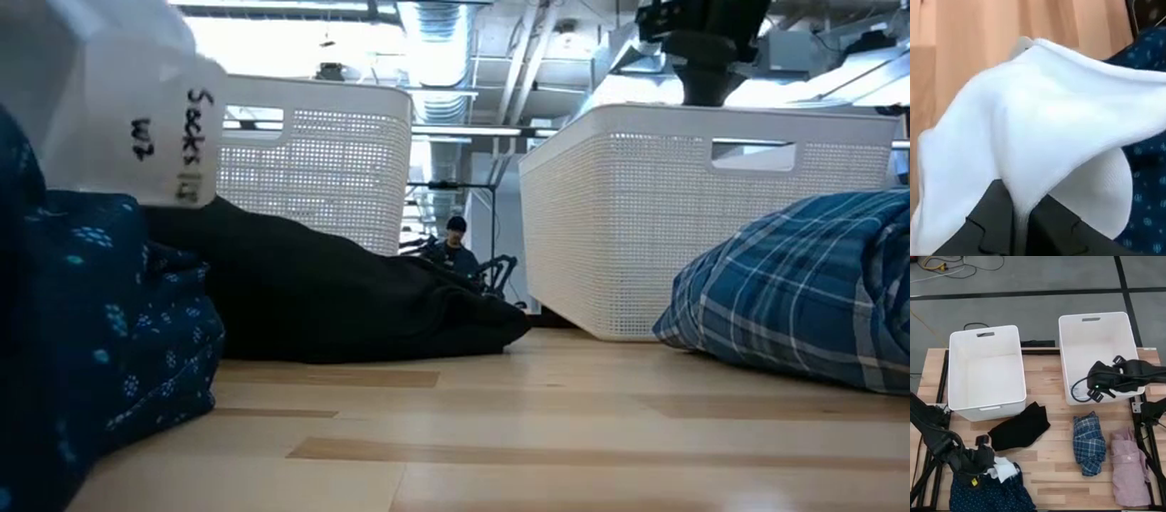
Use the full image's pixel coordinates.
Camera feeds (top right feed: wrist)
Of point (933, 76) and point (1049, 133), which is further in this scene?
point (933, 76)

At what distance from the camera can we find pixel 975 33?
28.8cm

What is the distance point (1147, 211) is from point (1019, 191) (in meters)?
0.136

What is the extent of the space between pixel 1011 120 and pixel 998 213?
1.67 inches

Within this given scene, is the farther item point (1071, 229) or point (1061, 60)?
point (1061, 60)

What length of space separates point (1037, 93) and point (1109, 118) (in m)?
0.030

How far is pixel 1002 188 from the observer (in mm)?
97

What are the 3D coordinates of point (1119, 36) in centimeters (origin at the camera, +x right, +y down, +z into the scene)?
(7.7, -8.9, 32.7)

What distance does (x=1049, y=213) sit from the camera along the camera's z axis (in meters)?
0.080

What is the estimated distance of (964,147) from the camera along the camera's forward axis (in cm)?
13.2

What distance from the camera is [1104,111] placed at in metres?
0.111

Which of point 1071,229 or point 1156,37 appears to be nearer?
point 1071,229

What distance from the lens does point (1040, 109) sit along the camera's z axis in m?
0.114

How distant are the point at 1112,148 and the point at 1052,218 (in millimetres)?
33

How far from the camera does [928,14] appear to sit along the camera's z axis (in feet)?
0.927

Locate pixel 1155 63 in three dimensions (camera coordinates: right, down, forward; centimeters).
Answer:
(9.0, -5.1, 27.1)

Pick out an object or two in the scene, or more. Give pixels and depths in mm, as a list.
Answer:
- white sock (1057, 132): 104 mm

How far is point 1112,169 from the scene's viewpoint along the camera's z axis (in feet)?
0.403
